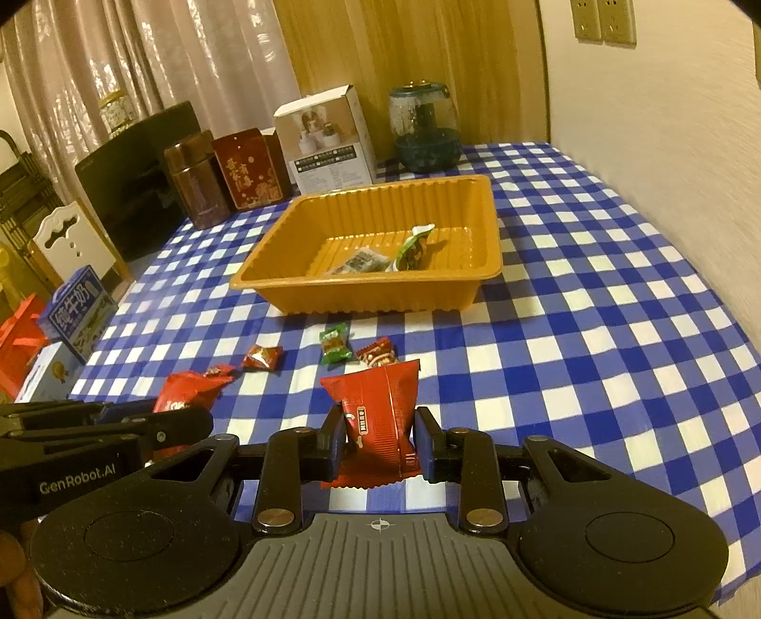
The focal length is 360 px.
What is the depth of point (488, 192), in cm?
36.9
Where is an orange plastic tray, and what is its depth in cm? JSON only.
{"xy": [318, 233], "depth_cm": 48.9}
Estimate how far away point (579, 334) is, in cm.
28.4
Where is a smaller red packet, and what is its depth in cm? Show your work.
Pixel: (376, 355)
Edges: (364, 362), (393, 348)
Size in the image = sqrt((393 - 364)^2 + (362 - 348)^2) = 32 px
Actual size: about 2.8 cm
Depth = focal length * actual size / size in the image = 360 * 2.8 / 32 = 31.5 cm
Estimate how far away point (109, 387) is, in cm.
36.6
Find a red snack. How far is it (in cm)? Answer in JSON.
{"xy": [379, 398], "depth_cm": 13.7}
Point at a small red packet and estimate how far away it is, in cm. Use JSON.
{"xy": [189, 387], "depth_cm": 17.7}
